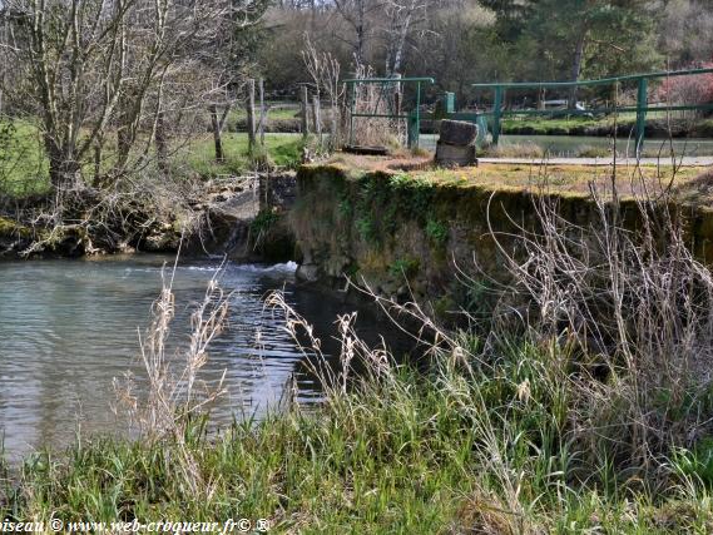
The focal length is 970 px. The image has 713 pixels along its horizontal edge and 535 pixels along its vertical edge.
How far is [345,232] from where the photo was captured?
50.1ft

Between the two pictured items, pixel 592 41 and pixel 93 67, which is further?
pixel 592 41

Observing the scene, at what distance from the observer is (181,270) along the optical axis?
18.8 metres

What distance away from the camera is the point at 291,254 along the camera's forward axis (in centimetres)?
1995

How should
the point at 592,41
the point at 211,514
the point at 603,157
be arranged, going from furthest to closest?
the point at 592,41 > the point at 603,157 > the point at 211,514

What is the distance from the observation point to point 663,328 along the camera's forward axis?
6056 millimetres

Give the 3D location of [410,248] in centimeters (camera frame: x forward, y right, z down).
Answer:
(1287, 71, -25)

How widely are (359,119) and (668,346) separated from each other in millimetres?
13464

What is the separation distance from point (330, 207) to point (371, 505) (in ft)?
36.8

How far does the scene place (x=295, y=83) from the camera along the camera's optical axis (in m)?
40.1

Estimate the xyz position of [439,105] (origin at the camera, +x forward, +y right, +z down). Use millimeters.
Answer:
(22361, 1905, -3723)

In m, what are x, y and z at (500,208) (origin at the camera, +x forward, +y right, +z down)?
(10.65, 1.58, -0.65)

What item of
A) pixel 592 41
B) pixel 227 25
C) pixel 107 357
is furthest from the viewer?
pixel 592 41

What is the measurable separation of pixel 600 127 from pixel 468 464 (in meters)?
27.8

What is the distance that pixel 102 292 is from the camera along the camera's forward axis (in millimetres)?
15607

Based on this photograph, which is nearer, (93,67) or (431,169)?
(431,169)

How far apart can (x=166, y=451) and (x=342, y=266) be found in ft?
32.4

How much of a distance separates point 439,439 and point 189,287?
11.1 m

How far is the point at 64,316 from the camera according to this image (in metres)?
13.4

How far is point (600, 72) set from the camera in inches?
1547

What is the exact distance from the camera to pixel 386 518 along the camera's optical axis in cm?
494

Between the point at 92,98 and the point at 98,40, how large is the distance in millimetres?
1487

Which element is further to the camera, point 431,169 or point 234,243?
point 234,243
